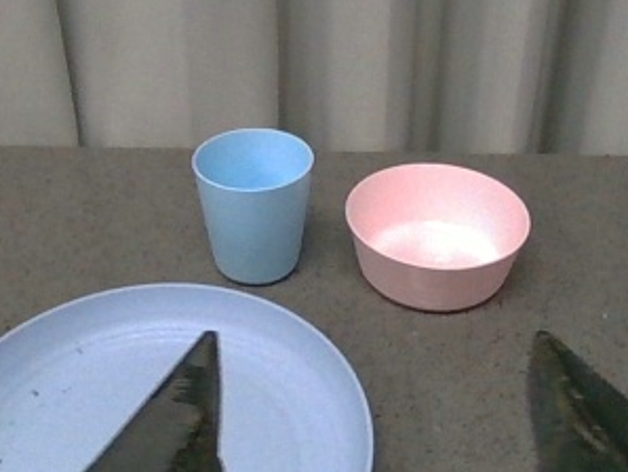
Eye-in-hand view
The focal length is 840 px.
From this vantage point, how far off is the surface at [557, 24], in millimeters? 688 millimeters, roughly.
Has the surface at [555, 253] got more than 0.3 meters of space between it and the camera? yep
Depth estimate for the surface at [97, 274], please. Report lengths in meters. Around 0.576 meters.
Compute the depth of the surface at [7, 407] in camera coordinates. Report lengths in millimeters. Estimated at 460 millimeters.
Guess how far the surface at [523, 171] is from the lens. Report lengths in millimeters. Close to 705 millimeters.
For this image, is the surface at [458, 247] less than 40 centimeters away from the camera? nope
